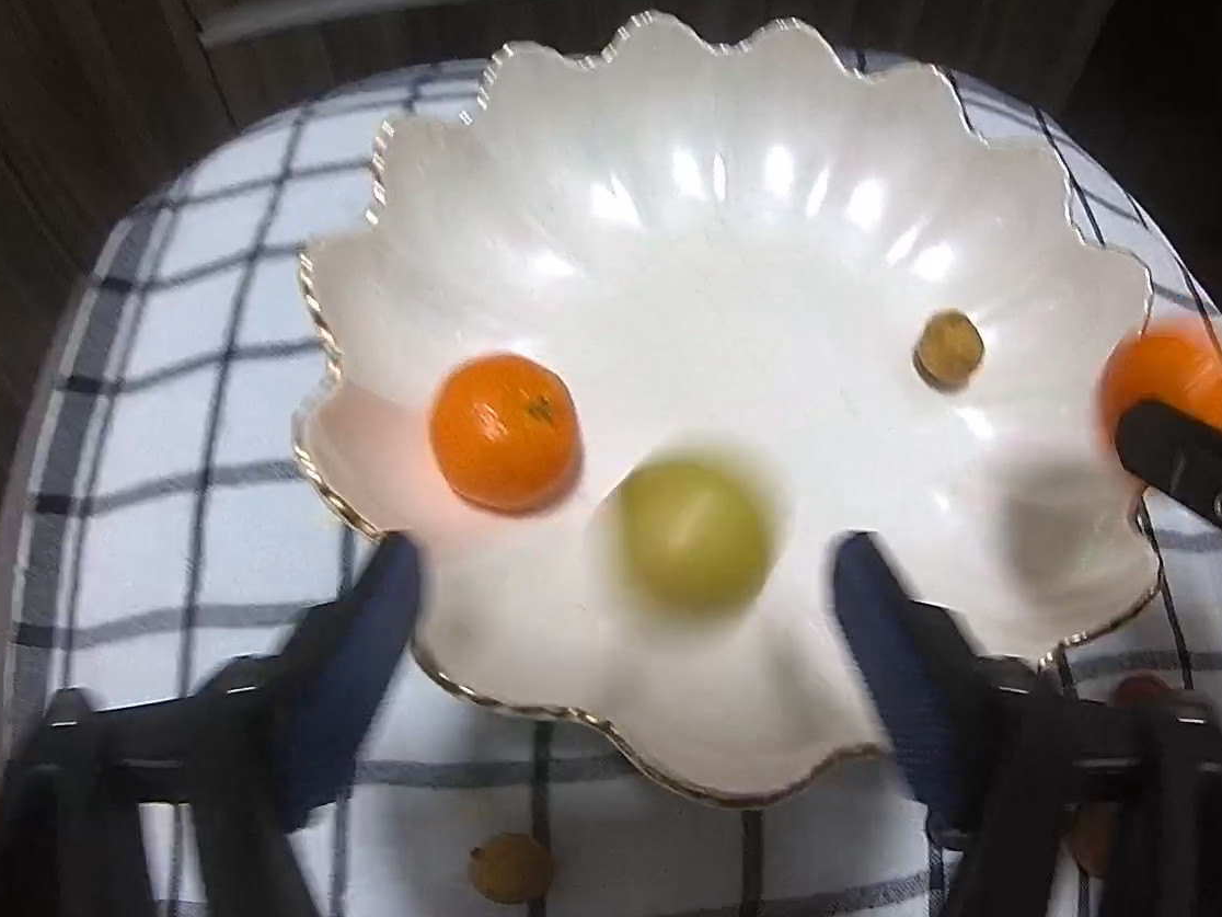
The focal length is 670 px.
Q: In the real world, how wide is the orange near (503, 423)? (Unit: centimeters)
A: 4.4 centimeters
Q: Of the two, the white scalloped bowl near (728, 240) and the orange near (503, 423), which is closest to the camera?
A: the orange
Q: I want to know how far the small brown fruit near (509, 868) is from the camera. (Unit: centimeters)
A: 14.1 centimeters
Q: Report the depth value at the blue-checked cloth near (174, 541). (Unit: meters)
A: 0.198 meters
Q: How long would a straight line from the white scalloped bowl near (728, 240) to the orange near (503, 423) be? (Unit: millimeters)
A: 139 millimeters
